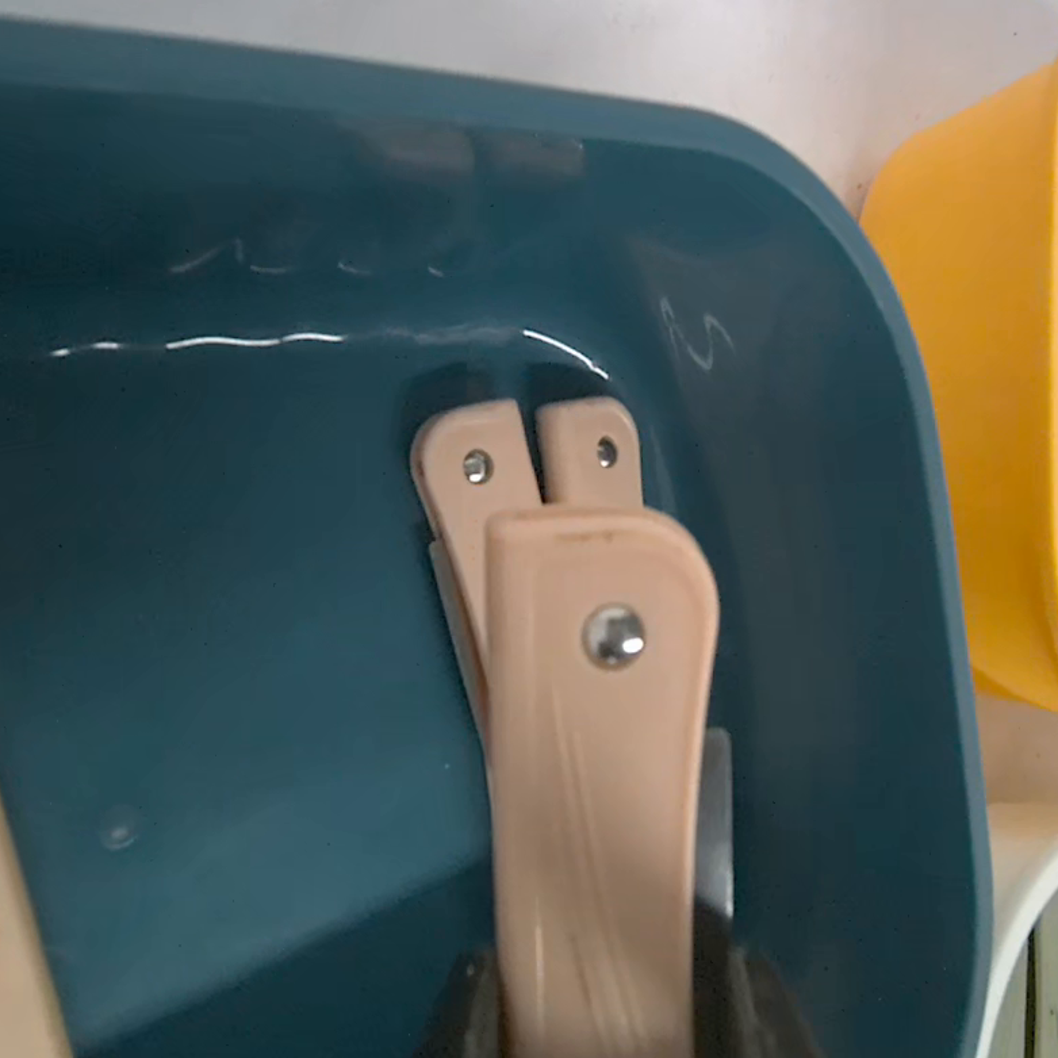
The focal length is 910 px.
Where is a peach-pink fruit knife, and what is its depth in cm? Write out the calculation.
Location: (600, 771)
Edge pixels: (496, 896), (691, 895)
Size in the image = √((691 - 496)² + (896 - 895)²) = 195 px
Actual size ≈ 1.8 cm
Depth = focal length · actual size / size in the image = 910 · 1.8 / 195 = 8.4 cm
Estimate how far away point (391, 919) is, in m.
0.159
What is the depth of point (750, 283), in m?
0.153
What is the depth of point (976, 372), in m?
0.199
